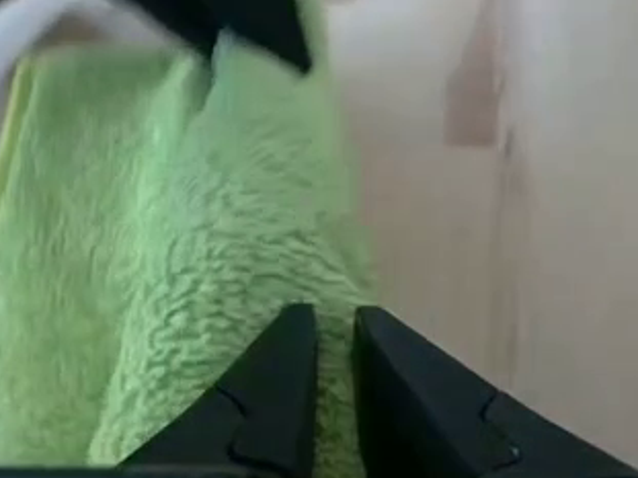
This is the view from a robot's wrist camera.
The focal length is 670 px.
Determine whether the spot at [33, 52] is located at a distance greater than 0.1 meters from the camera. Yep
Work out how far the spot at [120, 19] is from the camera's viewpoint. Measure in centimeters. 22.5 centimeters
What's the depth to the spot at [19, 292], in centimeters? 15.4 centimeters
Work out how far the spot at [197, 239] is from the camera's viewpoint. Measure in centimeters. 12.0 centimeters
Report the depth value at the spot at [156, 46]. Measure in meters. 0.212 meters
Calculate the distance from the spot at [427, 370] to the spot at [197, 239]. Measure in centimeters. 5.4 centimeters
